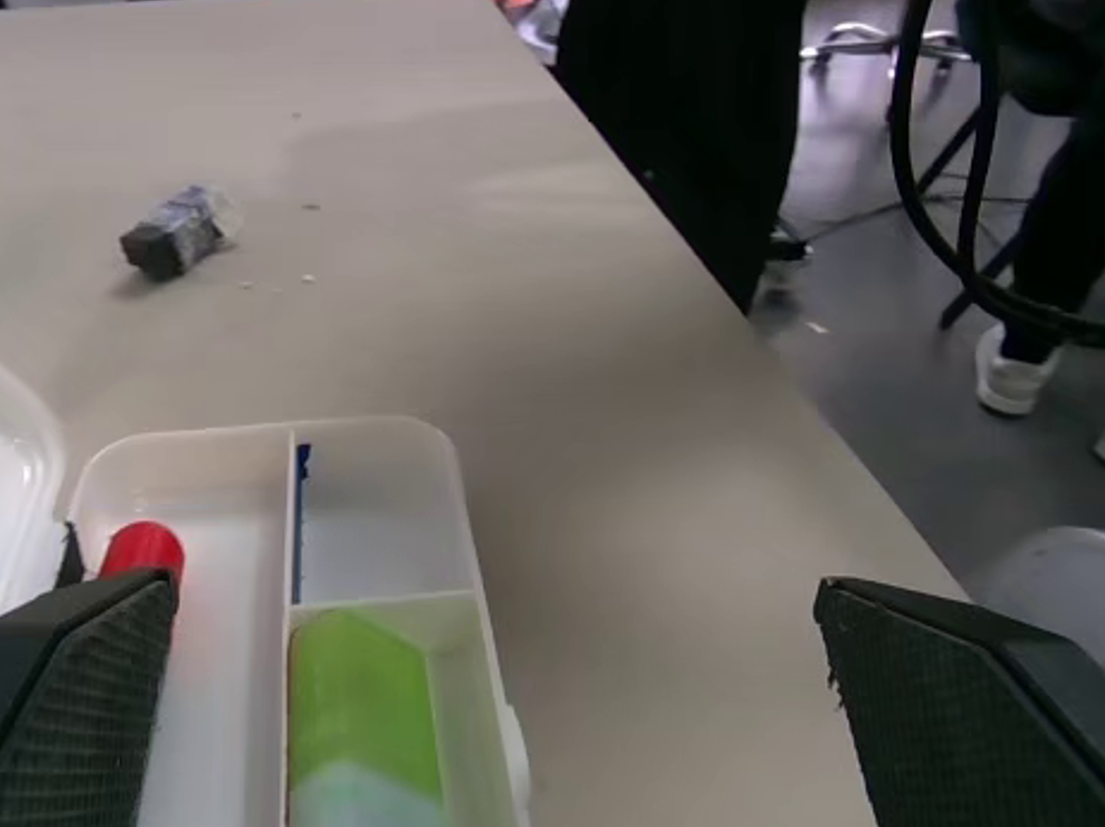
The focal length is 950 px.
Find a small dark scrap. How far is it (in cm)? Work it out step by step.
Position in the image: (171, 228)
Edge pixels: (156, 205), (197, 261)
Apparent span = √((197 - 156)² + (261 - 205)²) = 69 px
Physical span ≈ 2.4 cm
Distance = focal length · physical span / apparent span = 950 · 2.4 / 69 = 33.0 cm
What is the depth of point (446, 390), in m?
0.27
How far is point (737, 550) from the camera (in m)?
0.22
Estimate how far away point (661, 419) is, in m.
0.26
